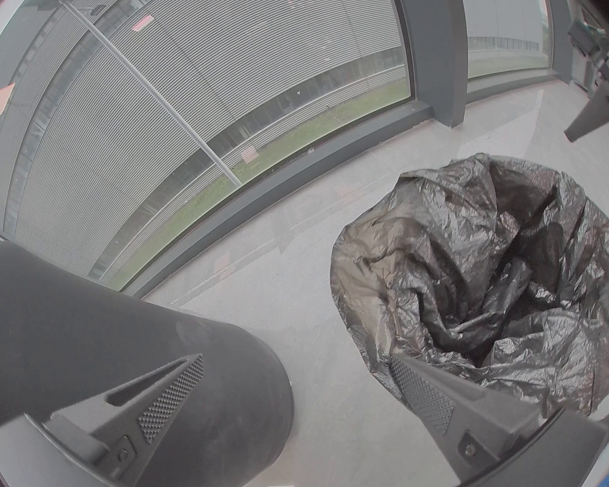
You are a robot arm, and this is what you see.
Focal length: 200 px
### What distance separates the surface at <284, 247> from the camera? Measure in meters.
0.472 meters

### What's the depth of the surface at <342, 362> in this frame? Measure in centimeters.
29.9 centimeters

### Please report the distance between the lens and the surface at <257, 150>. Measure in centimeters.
51.8 centimeters

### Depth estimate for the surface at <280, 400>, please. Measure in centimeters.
24.5 centimeters

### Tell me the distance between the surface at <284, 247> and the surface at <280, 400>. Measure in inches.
12.8 inches

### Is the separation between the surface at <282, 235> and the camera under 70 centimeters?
Yes

